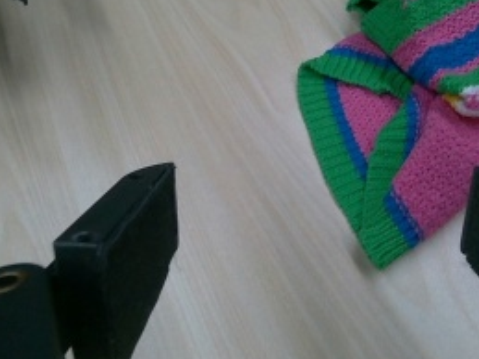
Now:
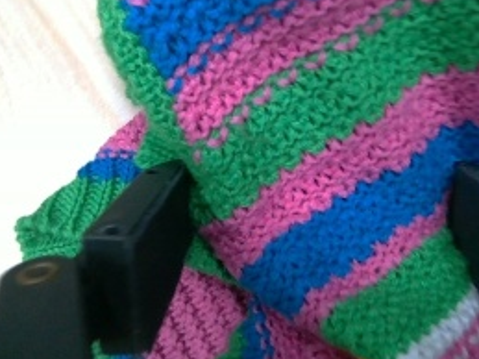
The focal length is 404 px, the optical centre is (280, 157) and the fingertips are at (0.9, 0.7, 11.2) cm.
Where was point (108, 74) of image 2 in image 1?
[329, 12]
